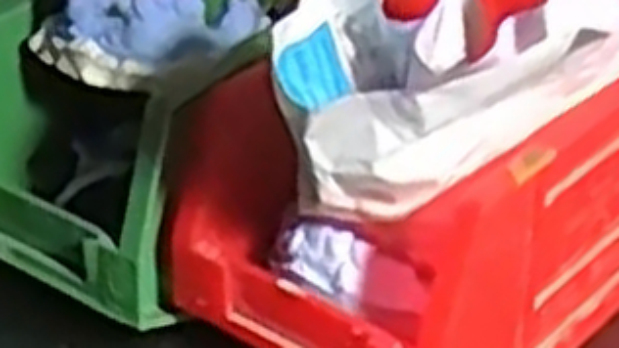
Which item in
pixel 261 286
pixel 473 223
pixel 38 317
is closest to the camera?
pixel 473 223

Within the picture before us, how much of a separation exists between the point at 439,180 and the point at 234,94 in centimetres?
7.4

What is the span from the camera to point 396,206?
1.287 feet

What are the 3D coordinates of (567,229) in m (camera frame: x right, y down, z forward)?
(0.077, 0.017, 0.430)

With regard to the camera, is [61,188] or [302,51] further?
[61,188]

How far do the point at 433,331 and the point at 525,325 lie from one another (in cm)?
5.6

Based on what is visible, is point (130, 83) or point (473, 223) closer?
point (473, 223)

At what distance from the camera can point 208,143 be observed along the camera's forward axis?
0.427 m

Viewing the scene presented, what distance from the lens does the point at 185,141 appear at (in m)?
0.426

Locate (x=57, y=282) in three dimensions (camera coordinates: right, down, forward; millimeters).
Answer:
(-83, 36, 460)

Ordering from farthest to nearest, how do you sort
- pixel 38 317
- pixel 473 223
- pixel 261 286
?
pixel 38 317 → pixel 261 286 → pixel 473 223

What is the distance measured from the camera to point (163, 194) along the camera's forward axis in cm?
43.1

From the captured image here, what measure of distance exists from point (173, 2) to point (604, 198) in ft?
0.486

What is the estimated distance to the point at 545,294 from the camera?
0.436m

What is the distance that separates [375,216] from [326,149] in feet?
0.164

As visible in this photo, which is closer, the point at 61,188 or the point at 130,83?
the point at 130,83

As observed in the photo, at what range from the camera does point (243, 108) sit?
0.428 metres

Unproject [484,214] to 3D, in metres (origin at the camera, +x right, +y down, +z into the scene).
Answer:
(0.046, 0.011, 0.377)

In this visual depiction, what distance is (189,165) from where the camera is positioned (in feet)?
1.409

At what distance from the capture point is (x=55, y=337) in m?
0.462

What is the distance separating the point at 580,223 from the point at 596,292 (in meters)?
0.037

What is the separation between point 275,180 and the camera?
1.447 feet

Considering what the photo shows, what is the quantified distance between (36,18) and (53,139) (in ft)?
0.159
